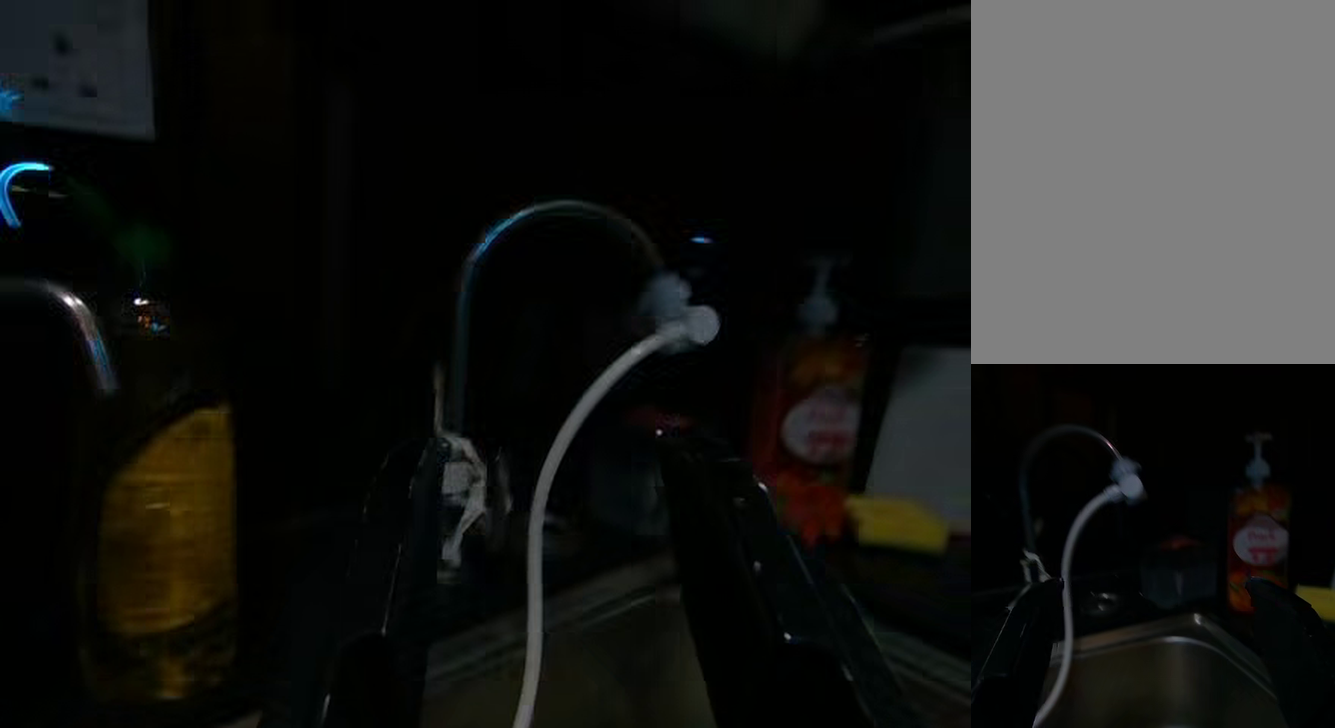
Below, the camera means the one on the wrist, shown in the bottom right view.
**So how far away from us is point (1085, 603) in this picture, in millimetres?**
approx. 519 millimetres

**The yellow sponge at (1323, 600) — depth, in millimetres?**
approx. 461 millimetres

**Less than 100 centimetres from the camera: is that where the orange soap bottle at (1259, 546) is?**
yep

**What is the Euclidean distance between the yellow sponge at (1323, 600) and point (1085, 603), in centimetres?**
approx. 36.6 centimetres

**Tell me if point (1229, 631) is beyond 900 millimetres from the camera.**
nope

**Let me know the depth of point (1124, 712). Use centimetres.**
approx. 48.8 centimetres

